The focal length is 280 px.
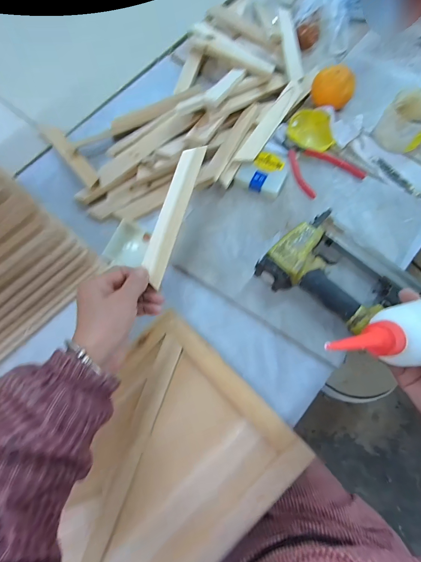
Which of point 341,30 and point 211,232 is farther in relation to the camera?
point 341,30

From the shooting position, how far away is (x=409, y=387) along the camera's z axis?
277mm

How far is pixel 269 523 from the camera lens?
33.9 cm

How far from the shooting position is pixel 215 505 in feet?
1.073

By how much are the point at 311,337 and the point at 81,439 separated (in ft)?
0.948

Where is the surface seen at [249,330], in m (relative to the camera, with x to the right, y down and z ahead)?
(0.054, 0.069, 0.385)

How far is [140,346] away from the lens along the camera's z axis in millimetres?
365

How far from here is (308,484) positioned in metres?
0.383

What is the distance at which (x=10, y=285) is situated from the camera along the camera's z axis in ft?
1.010

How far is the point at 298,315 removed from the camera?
38.2 centimetres

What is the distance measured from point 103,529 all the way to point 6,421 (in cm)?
21.3

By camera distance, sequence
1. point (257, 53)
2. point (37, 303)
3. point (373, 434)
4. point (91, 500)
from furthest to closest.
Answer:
1. point (373, 434)
2. point (257, 53)
3. point (37, 303)
4. point (91, 500)

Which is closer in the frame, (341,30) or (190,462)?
(190,462)

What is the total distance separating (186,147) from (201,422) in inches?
15.86

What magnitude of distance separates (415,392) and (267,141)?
39.6 cm

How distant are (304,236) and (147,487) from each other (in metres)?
0.371

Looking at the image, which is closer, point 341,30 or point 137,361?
point 137,361

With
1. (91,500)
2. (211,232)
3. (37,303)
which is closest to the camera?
(91,500)

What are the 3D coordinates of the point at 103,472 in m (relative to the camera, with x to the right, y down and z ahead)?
(-0.124, 0.222, 0.320)

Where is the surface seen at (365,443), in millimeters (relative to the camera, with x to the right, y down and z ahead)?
(538, 563, 946)

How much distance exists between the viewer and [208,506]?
1.075 ft

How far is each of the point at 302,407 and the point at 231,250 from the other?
23.6cm

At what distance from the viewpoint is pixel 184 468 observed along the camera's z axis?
1.109 ft
